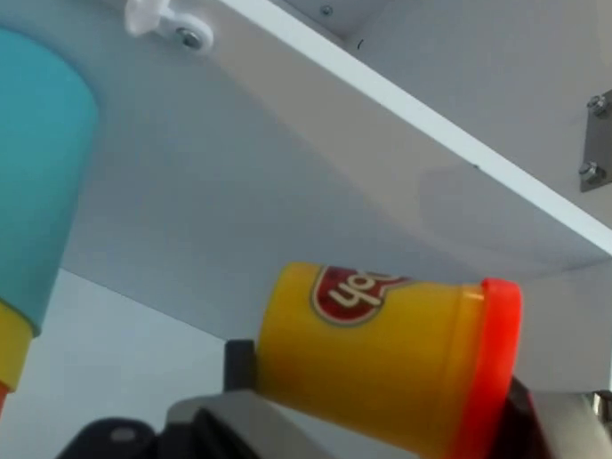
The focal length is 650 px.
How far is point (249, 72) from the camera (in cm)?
19.2
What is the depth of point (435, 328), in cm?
14.1
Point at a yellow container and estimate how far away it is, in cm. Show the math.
Position in the image: (359, 358)
Edge pixels: (261, 323), (507, 389)
Apparent span = √((507 − 261)² + (389 − 323)²) = 255 px
Actual span ≈ 5.6 cm
Distance = focal length × actual span ÷ apparent span = 650 × 5.6 ÷ 255 = 14.3 cm
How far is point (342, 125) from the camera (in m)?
0.203
